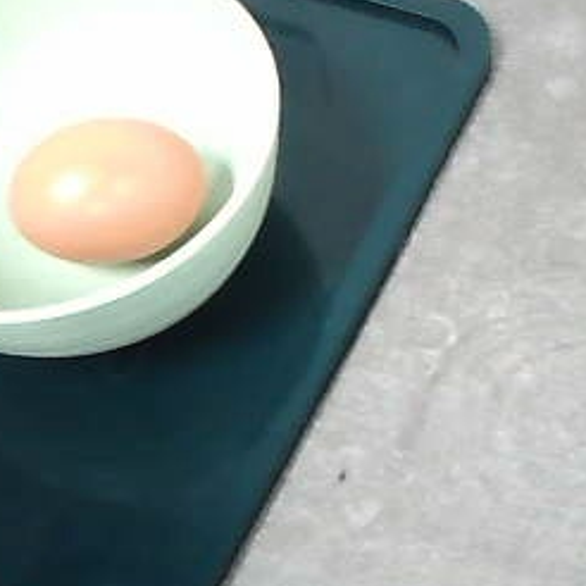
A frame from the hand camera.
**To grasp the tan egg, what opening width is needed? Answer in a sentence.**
The real width of the tan egg is roughly 0.059 metres.

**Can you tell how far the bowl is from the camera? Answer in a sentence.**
The bowl has a depth from the camera of 0.350 metres.

